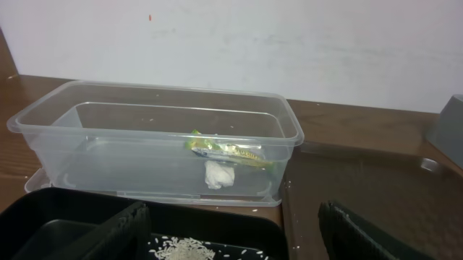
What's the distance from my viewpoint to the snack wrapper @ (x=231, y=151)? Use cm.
26.5 cm.

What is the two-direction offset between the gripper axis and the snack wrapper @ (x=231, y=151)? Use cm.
Left: 0.2 cm, then down: 6.6 cm.

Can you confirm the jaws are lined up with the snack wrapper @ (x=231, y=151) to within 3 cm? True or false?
False.

